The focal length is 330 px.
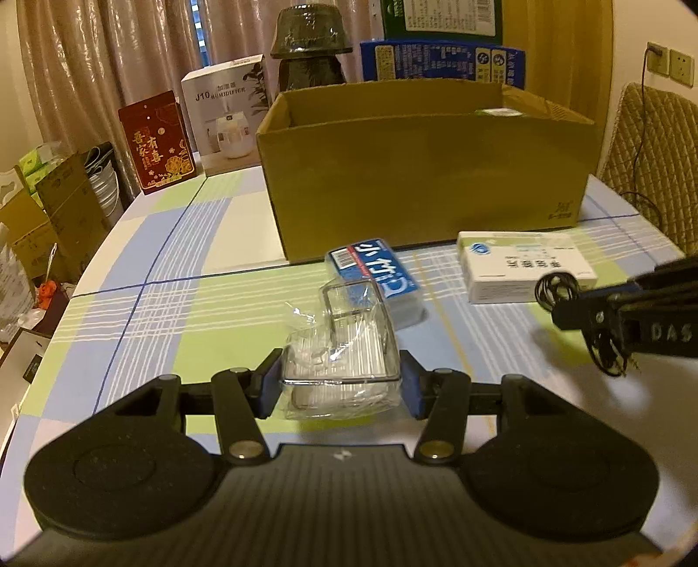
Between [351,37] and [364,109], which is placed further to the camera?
[351,37]

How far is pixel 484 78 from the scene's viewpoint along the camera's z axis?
1.388ft

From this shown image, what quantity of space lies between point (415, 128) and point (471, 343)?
6.67 inches

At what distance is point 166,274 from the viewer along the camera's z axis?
319 mm

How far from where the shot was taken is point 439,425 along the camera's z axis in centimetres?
7.0

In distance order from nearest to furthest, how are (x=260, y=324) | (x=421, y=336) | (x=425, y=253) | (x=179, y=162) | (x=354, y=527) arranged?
(x=354, y=527) < (x=421, y=336) < (x=260, y=324) < (x=425, y=253) < (x=179, y=162)

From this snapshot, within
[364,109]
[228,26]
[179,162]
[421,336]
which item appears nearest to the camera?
[421,336]

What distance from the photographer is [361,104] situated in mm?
400

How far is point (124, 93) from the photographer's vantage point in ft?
3.465

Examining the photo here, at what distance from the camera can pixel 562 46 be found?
0.536 m

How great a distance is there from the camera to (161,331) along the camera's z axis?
25.7 cm

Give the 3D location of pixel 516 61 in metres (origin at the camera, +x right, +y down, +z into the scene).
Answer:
(0.286, -0.358, 0.392)

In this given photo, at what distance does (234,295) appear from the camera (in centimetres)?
28.5

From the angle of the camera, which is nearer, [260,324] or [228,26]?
[260,324]

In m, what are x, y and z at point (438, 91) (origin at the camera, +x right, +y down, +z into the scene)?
(0.134, -0.263, 0.392)

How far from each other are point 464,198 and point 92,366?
38.1cm

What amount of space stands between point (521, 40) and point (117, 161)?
1651 millimetres

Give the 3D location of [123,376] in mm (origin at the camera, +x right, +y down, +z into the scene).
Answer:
(-185, 83, 219)

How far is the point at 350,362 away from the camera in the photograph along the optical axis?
14.3cm

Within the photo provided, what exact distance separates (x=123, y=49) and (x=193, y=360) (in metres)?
1.546

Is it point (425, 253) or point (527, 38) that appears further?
point (527, 38)

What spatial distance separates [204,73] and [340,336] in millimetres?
477

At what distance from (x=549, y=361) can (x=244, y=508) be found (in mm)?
227
